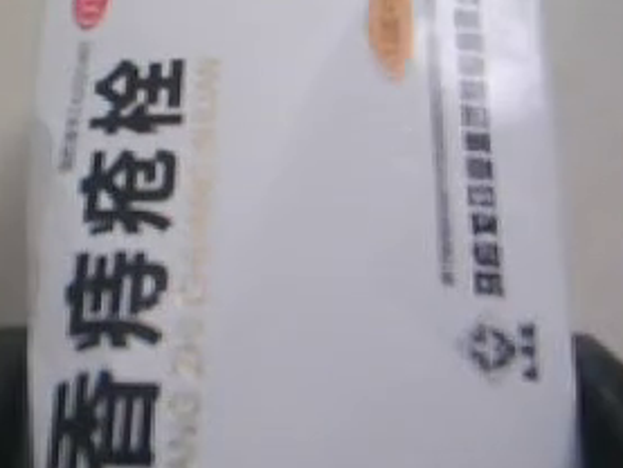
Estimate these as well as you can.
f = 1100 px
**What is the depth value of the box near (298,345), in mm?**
approximately 99 mm

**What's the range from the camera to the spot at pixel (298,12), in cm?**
approximately 10.9 cm

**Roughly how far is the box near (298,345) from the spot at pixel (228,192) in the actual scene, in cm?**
approximately 1.6 cm

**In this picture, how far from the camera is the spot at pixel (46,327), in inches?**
approximately 3.9 in

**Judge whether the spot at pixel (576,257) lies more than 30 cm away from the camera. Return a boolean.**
false

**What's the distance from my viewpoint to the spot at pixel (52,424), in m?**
approximately 0.097 m

